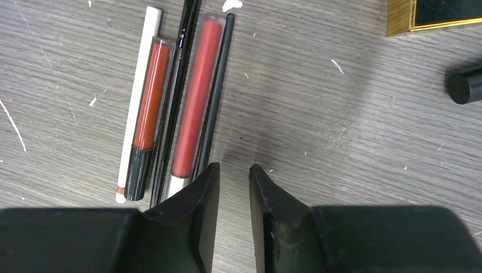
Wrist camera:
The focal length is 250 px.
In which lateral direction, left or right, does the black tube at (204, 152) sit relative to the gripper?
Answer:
Left.
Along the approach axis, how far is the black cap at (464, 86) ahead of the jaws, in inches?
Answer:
Roughly 0.3 inches.
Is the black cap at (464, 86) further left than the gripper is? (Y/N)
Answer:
N.
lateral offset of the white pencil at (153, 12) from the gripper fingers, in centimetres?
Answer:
4.3 centimetres to the left.
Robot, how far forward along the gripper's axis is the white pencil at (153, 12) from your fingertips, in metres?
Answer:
Roughly 0.057 metres.
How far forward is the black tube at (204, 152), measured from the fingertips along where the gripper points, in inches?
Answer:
Roughly 0.4 inches.
